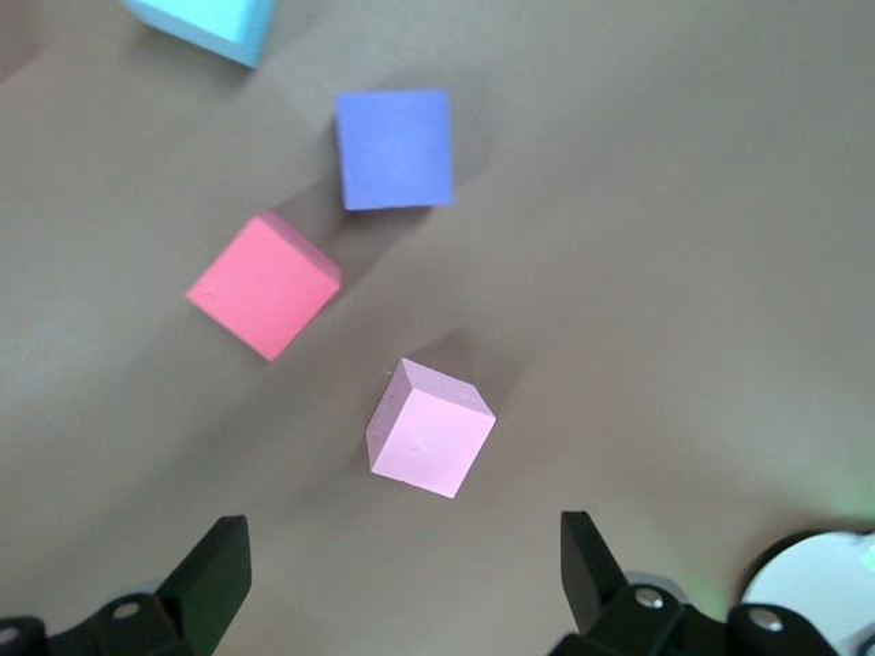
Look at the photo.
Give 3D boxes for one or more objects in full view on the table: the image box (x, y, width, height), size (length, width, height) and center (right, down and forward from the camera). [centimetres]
1. pink cube: [366, 359, 130, 138], [6.7, 6.4, 5.8], [-0.9, 6.3, 36.2] cm

